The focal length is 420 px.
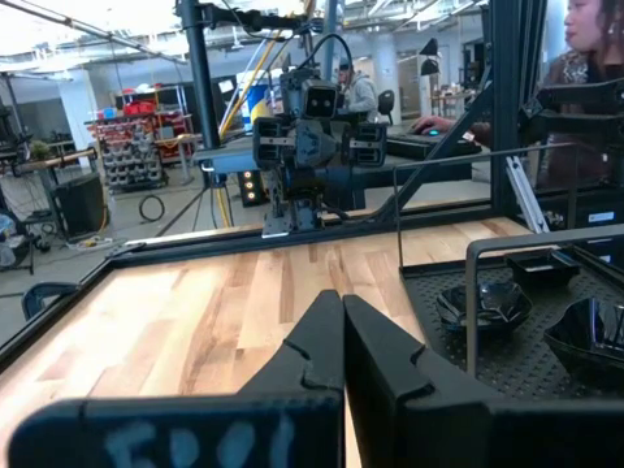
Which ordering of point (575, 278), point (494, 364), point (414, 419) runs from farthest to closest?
point (575, 278) → point (494, 364) → point (414, 419)

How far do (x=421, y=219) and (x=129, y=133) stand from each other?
424.9 cm

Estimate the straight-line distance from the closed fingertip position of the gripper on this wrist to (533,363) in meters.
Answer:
0.397

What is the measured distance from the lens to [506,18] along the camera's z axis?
2.243 feet

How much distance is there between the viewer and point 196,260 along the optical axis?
0.771 m

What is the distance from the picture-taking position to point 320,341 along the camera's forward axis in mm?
77

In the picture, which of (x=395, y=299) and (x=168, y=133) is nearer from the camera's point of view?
(x=395, y=299)

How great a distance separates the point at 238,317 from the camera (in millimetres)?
582

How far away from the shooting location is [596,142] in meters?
0.751

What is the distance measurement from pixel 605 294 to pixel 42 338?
0.756m

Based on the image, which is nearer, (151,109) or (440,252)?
(440,252)

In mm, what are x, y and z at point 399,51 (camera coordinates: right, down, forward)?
(761, -1585, 3661)

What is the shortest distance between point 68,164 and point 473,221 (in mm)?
4287

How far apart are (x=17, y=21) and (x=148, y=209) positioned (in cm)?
230.0

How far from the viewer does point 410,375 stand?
0.213 feet

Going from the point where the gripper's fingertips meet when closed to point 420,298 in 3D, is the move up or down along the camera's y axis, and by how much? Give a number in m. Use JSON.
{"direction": "down", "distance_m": 0.066}

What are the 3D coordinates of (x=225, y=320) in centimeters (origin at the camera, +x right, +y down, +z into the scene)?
(-12.0, 12.0, 57.9)

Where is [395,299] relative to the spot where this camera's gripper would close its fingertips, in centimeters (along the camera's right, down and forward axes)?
(10.4, 6.9, 46.1)

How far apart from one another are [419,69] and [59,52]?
3.581 m

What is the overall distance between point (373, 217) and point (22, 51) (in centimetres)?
488.7

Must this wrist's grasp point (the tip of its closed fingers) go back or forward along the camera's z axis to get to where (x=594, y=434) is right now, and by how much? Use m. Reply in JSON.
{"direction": "back", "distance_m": 0.073}

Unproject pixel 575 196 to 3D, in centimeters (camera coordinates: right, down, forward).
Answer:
(45.9, -6.4, 73.4)

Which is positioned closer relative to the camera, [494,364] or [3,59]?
[494,364]

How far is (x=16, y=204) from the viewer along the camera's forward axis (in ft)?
13.028

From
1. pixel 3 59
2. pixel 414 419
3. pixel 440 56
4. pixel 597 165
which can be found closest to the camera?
pixel 414 419

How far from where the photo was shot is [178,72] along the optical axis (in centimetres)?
441.0

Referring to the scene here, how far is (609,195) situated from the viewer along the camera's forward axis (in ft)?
2.491
